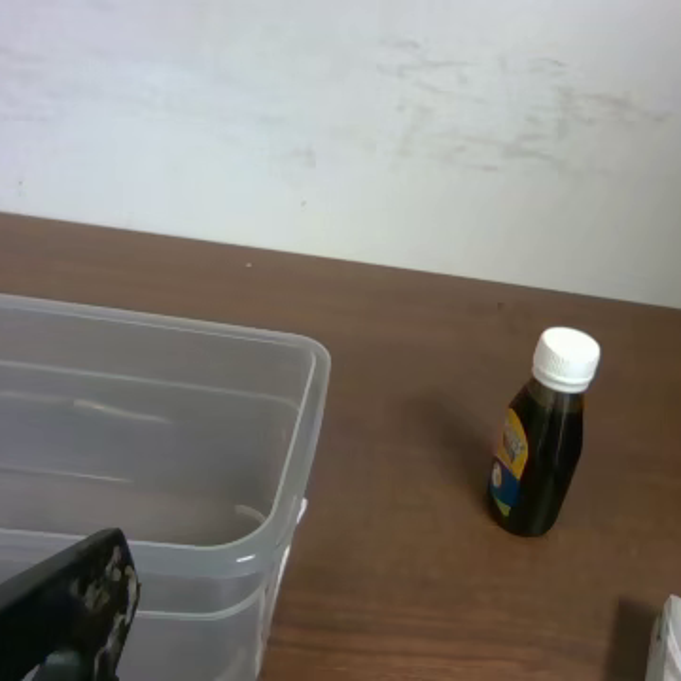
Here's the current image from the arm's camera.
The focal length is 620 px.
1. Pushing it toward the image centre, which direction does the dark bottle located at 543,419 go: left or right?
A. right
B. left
B
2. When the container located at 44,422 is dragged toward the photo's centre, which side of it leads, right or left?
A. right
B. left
A
